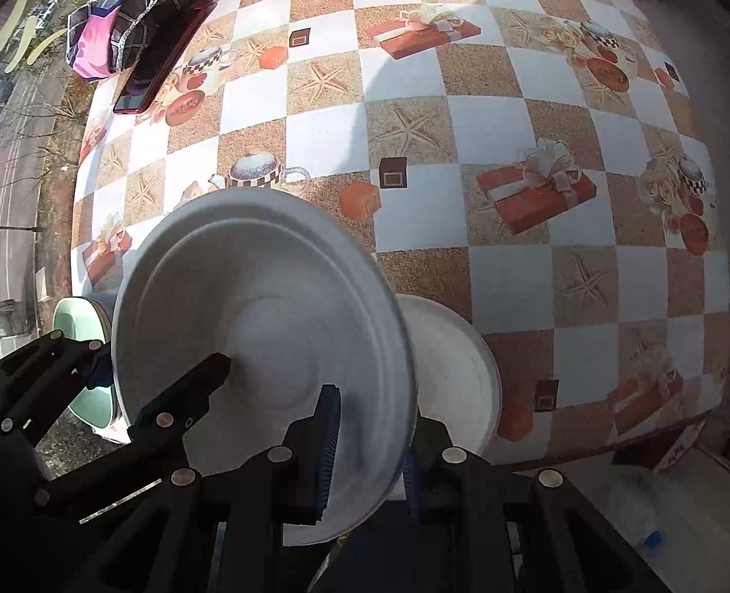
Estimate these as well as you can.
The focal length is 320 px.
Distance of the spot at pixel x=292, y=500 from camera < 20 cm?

Yes

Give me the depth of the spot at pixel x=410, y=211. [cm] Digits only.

21.3

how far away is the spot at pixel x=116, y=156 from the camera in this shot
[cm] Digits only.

26.0

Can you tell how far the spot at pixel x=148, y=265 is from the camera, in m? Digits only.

0.121

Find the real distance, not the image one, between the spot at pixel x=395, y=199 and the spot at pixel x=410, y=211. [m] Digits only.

0.013

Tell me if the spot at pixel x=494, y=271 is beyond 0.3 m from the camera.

No

